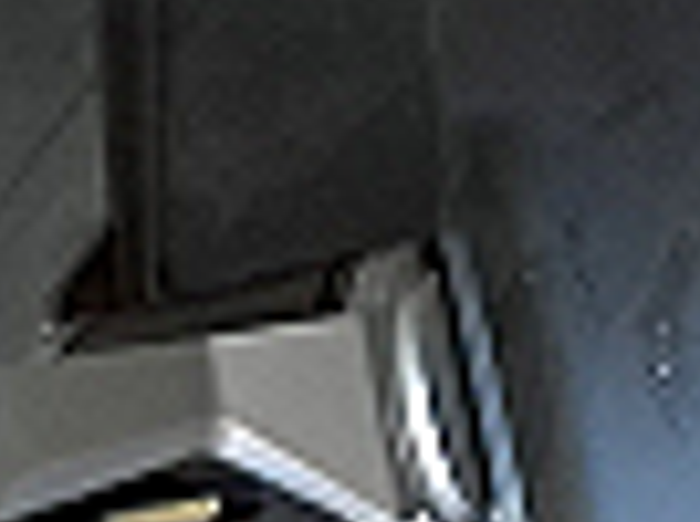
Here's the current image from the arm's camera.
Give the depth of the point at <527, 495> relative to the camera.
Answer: 15.2 inches
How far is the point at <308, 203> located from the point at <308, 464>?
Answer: 8.4 inches
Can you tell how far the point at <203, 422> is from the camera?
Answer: 10.0 inches
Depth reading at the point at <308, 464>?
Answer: 11.2 inches
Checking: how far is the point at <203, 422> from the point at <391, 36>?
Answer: 11.2 inches
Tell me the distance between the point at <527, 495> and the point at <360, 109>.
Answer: 8.4 inches
